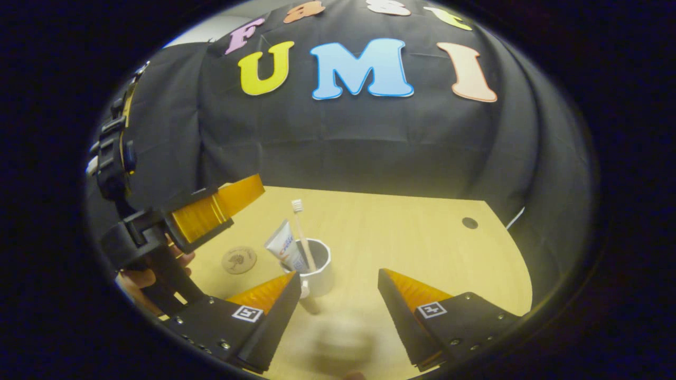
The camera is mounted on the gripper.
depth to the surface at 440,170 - 49.2 cm
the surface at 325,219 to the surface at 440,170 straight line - 41.4 cm
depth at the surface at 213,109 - 62.9 cm
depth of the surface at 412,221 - 42.0 cm
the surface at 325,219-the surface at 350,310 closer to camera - The surface at 350,310
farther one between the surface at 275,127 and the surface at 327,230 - The surface at 275,127
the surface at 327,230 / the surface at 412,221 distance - 22.5 cm
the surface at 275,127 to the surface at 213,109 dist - 50.6 cm
